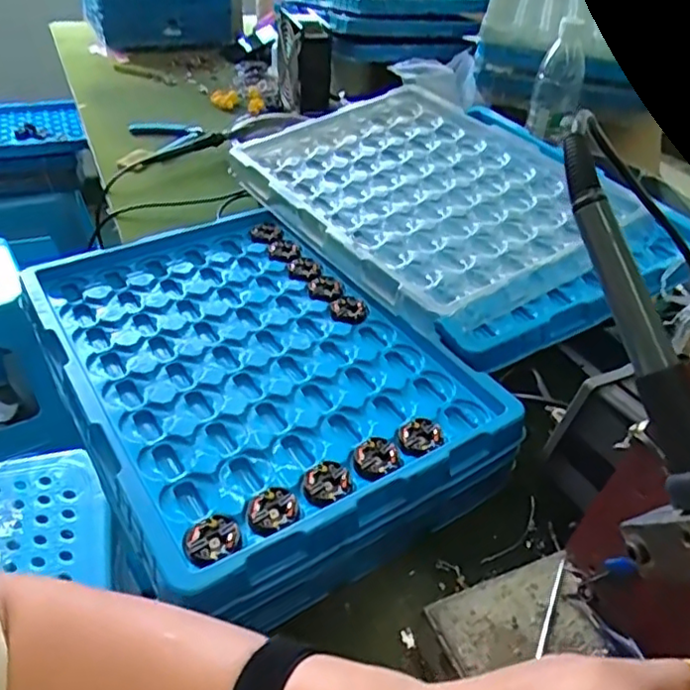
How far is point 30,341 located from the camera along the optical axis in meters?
1.210

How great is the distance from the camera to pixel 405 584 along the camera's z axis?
1.383ft

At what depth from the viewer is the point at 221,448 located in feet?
1.427

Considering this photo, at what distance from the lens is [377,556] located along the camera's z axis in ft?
1.394

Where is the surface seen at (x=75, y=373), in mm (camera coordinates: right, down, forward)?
(-197, 21, 458)

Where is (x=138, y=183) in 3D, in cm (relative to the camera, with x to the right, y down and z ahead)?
(-28.0, -21.9, 85.0)

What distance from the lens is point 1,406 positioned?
5.351ft

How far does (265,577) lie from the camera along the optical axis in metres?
0.362

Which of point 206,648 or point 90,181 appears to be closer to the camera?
point 206,648

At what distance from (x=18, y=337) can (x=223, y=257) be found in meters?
0.745

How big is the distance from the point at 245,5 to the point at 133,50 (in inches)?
11.60

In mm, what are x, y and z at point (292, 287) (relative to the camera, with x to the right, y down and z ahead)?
(-49, -54, 584)

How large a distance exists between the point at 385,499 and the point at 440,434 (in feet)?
0.229

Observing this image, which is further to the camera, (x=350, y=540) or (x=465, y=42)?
(x=465, y=42)

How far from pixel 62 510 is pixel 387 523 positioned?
562mm

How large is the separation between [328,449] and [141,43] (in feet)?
3.654

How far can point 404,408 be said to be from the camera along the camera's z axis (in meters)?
0.470

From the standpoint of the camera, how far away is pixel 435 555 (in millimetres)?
438

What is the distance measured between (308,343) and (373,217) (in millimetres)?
171

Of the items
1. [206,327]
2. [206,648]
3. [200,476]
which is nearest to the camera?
[206,648]

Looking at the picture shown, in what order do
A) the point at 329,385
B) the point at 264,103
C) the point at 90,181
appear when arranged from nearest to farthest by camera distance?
the point at 329,385
the point at 264,103
the point at 90,181

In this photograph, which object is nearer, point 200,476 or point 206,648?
point 206,648

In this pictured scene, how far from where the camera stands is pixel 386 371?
503 millimetres
